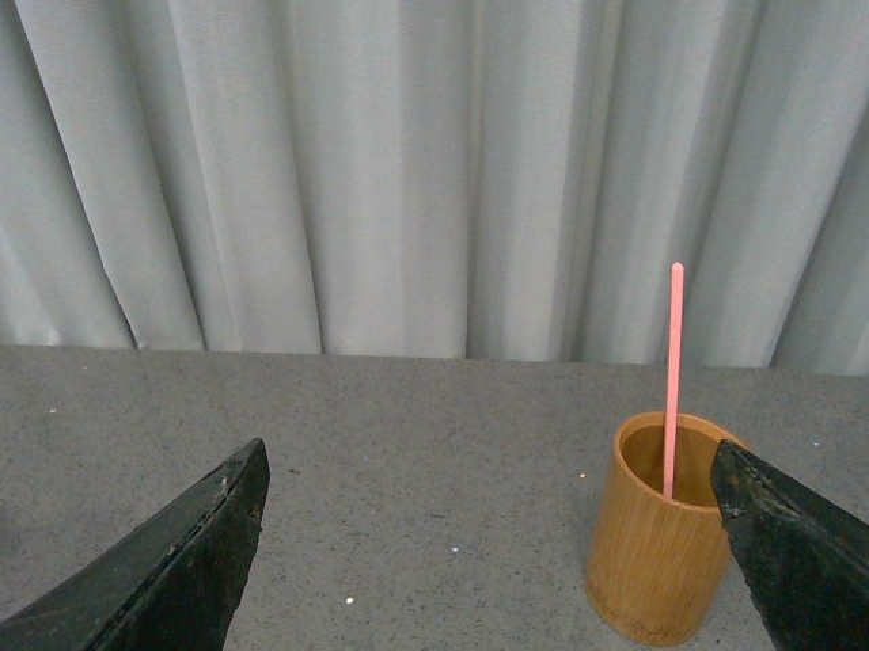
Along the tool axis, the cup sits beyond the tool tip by 12.4 cm.
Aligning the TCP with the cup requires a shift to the right.
